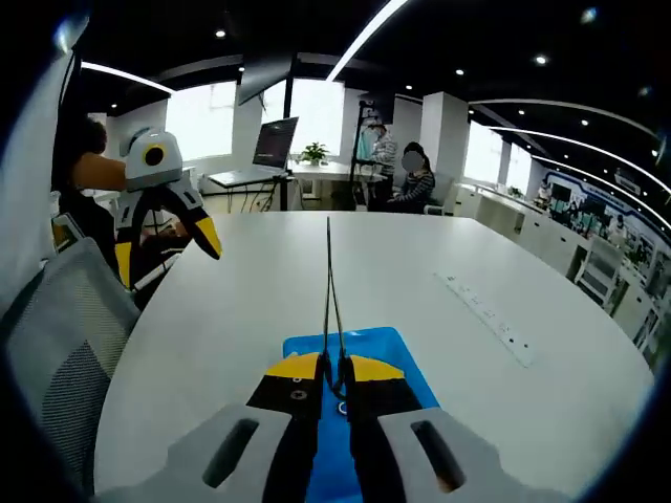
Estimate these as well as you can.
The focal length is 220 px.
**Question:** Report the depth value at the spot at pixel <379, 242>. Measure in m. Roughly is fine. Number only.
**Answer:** 0.58

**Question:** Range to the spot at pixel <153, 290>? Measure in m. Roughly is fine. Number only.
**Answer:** 0.53

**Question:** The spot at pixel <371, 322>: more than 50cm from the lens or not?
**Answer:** No

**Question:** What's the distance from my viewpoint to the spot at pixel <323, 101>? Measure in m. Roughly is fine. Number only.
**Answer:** 3.60

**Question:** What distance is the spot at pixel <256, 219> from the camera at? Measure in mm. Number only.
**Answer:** 669

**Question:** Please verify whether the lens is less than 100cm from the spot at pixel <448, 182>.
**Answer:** No

